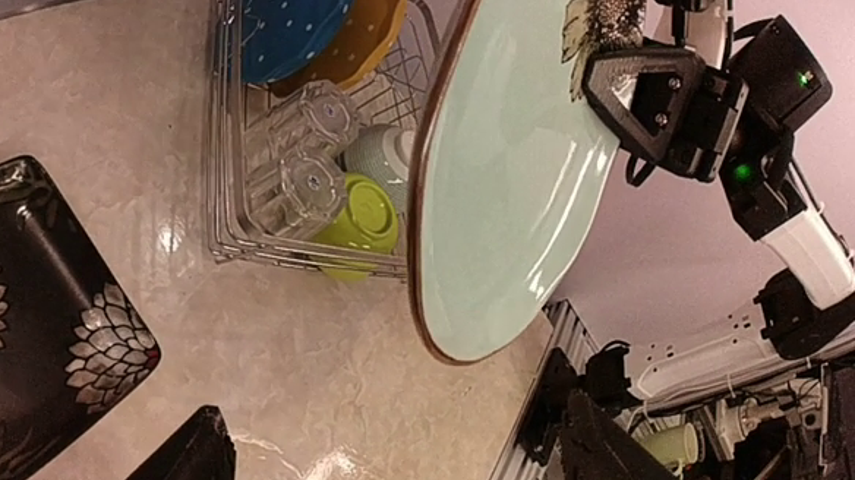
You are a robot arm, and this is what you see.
Q1. Of the two upright gridlines in a rule-of-thirds overlay, which one, right or left, is more distant from the black plate at (32,341)?
A1. right

Q2. Is the right half of the image free of the black plate at (32,341)?
A2. yes

